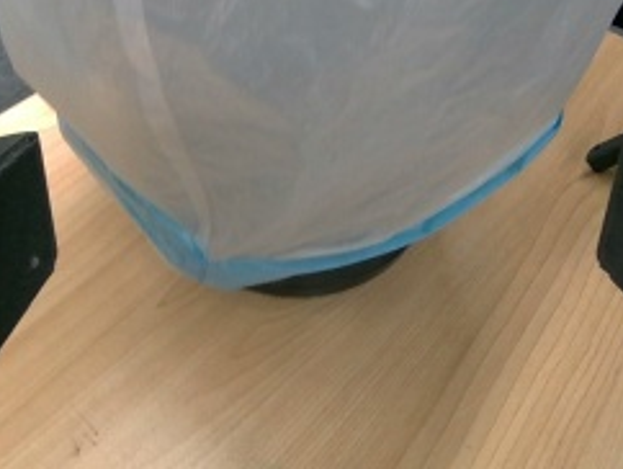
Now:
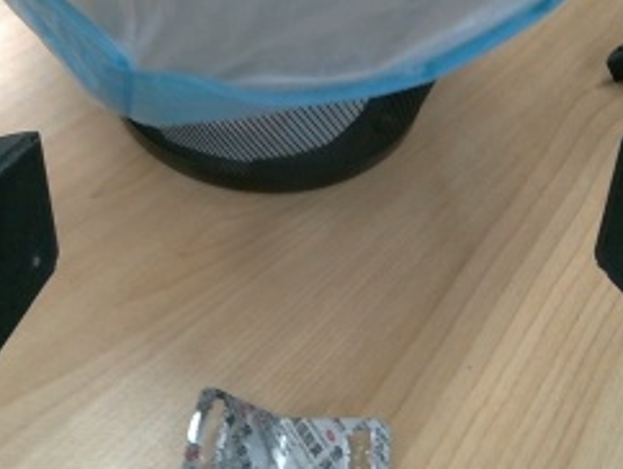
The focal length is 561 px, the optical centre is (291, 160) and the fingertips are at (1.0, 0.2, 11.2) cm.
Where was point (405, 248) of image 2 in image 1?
[415, 342]
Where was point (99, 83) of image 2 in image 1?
[179, 262]
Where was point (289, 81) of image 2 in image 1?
[322, 253]
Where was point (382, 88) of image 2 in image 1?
[390, 246]
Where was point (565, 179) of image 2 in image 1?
[549, 270]
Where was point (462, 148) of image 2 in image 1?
[461, 246]
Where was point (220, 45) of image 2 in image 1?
[273, 242]
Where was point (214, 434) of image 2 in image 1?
out of view
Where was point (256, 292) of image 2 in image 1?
[295, 387]
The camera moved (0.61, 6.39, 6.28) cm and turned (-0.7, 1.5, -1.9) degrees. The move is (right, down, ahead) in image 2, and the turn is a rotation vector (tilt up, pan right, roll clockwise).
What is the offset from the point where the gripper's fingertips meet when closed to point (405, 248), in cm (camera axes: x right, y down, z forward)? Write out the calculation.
In image 1: (415, 342)
Lens distortion: small
With the camera's turn undone = (415, 342) rotated by (0.7, -1.5, 1.9) degrees = (393, 337)
Shift in y = 337 - 248 = 89 px
Pixels from centre = 337 - 160 = 177 px
Depth = (focal length * move down - pixels from centre * move ahead) / shift = (561 * 6.39 - 177 * 6.28) / 89 = (3584.79 - 1111.56) / 89 = 2473.23 / 89 = 27.8 cm
Right of the camera = (x - centre x) * depth / focal length = (405 - 291) * 27.8 / 561 = 5.6 cm
Down from the camera = (y - centre y) * depth / focal length = (248 - 160) * 27.8 / 561 = 4.4 cm
Offset = (right, down, depth) - fingertips = (5.6, 4.4, 27.8) - (1.0, 0.2, 11.2) = (4.6, 4.2, 16.6) cm
Would the fingertips close on that exact spot? no
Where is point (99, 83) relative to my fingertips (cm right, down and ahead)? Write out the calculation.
In image 1: (179, 262)
Lens distortion: small
With the camera's turn undone = (179, 262) rotated by (0.7, -1.5, 1.9) degrees = (161, 251)
Shift in y = 251 - 83 = 168 px
Pixels from centre = 251 - 160 = 91 px
Depth = (focal length * move down - pixels from centre * move ahead) / shift = (561 * 6.39 - 91 * 6.28) / 168 = (3584.79 - 571.48) / 168 = 3013.31 / 168 = 17.9 cm
Right of the camera = (x - centre x) * depth / focal length = (99 - 291) * 17.9 / 561 = -6.1 cm
Down from the camera = (y - centre y) * depth / focal length = (83 - 160) * 17.9 / 561 = -2.5 cm
Offset = (right, down, depth) - fingertips = (-6.1, -2.5, 17.9) - (1.0, 0.2, 11.2) = (-7.1, -2.7, 6.7) cm
Would the fingertips close on that exact spot? no
